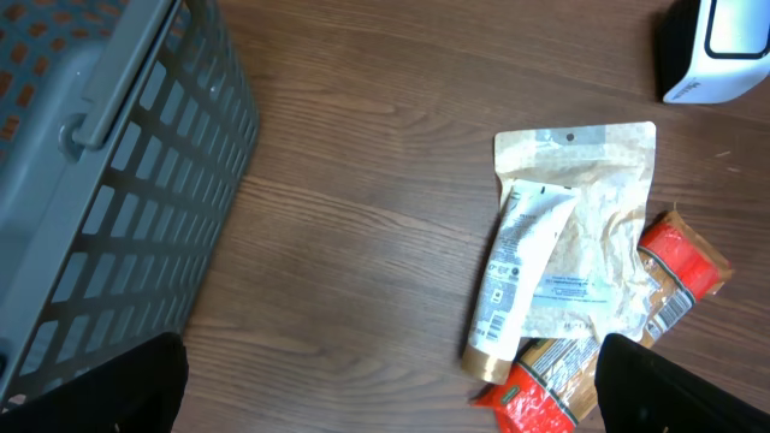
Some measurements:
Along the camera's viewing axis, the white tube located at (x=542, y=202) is 0.409 m out.
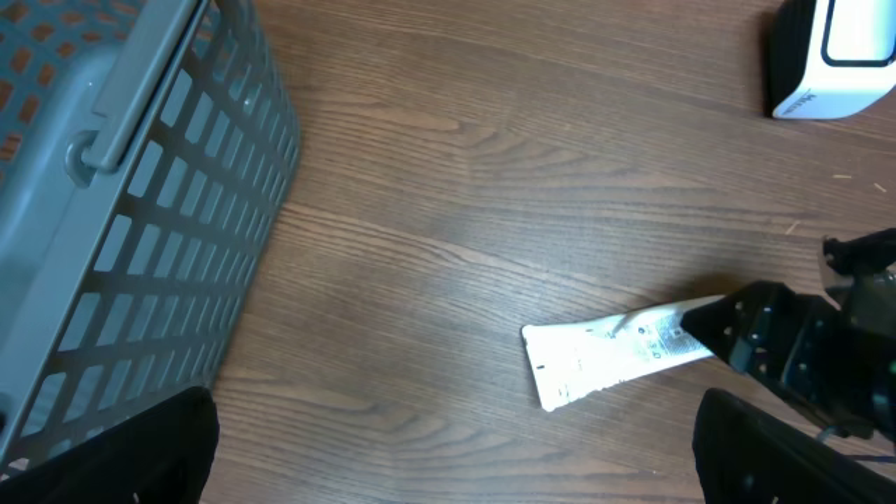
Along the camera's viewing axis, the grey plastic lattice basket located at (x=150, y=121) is 0.189 m out.
